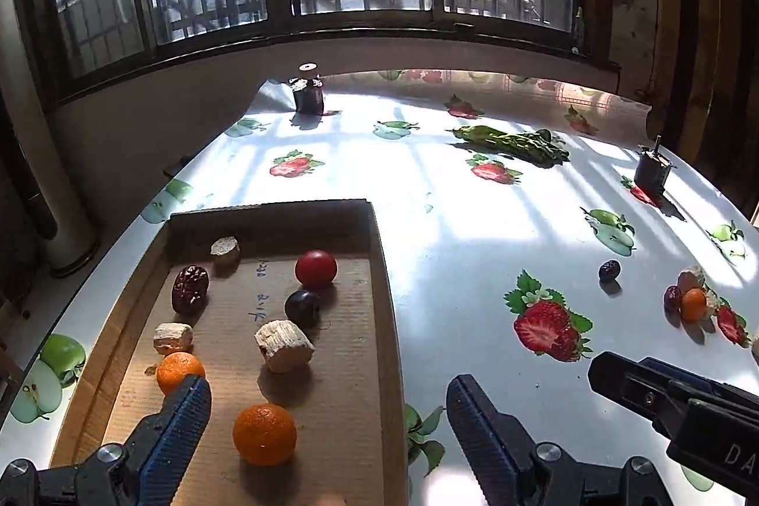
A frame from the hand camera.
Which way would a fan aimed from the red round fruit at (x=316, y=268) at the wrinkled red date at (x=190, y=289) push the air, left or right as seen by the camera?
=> left
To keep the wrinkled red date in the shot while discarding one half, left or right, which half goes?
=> right
